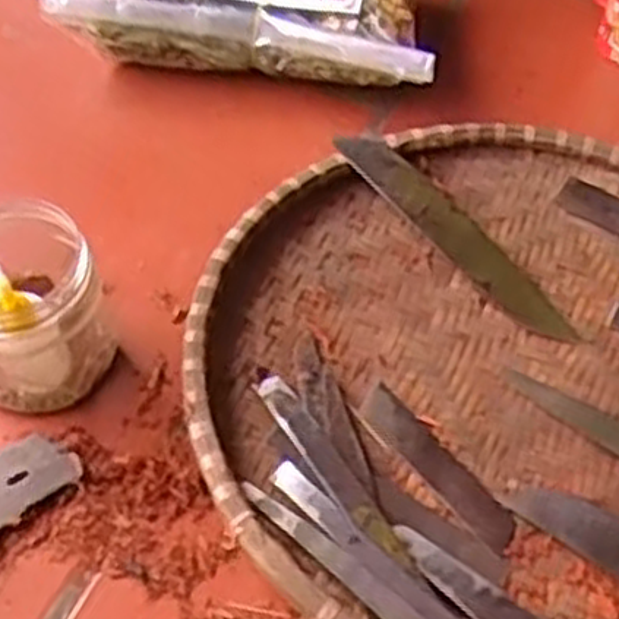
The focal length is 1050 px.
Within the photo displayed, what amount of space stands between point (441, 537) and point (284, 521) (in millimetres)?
74

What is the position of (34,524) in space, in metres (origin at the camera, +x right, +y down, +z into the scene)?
(-0.128, 0.100, 0.492)

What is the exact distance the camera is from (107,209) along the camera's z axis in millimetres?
614

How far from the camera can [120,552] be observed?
487 millimetres

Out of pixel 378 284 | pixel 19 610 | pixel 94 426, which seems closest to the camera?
pixel 19 610

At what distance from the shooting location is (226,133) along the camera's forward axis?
0.664 m

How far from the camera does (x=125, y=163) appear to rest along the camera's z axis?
2.109 feet

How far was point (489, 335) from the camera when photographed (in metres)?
0.566

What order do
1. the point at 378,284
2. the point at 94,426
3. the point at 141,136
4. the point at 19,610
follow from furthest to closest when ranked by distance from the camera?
the point at 141,136
the point at 378,284
the point at 94,426
the point at 19,610

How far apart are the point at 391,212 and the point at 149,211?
0.141 meters

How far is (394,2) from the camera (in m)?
0.657

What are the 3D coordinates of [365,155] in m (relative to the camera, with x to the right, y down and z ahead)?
(0.033, -0.090, 0.615)

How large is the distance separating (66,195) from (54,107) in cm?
8.6

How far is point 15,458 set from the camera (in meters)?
0.511

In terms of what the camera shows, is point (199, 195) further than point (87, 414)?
Yes

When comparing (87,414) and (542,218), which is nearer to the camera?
(87,414)

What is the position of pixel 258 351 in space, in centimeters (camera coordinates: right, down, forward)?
(-2.7, 2.2, 54.7)

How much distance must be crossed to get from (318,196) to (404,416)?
0.147 meters

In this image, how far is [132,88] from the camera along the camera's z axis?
684mm

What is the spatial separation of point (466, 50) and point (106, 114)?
246 mm

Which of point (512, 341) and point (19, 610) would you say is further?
point (512, 341)

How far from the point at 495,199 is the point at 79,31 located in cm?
28.4

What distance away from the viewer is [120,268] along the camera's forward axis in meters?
0.587
